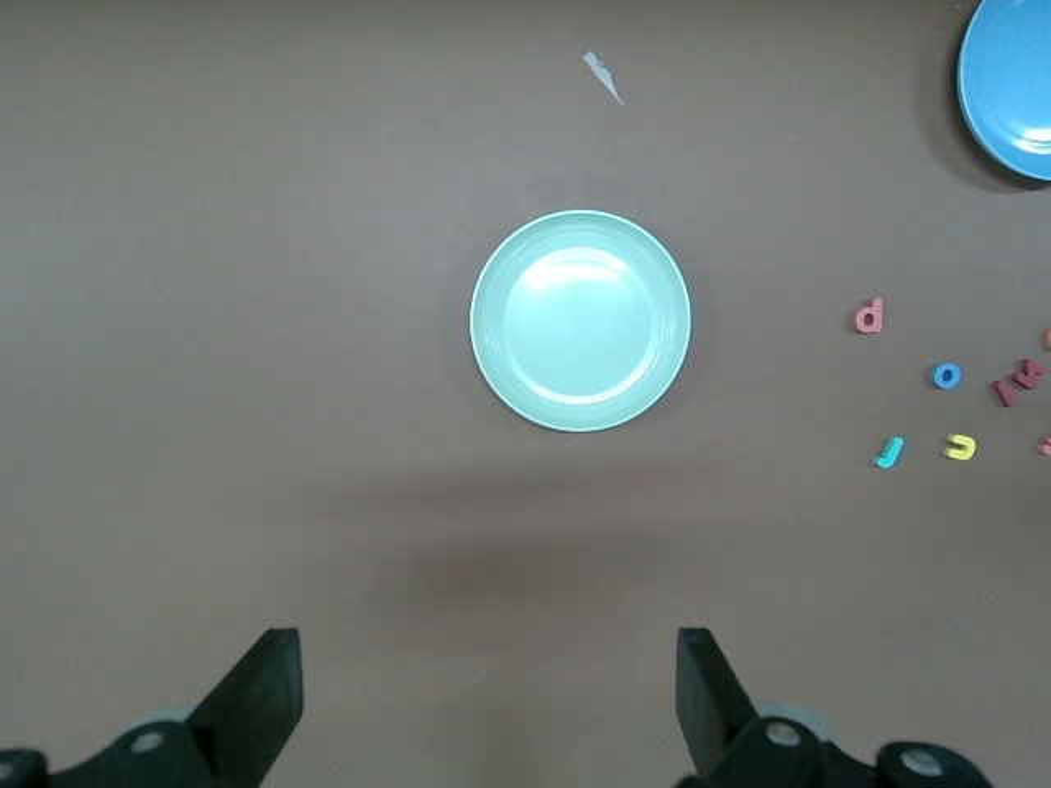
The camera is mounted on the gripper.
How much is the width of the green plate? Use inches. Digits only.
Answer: 7.7
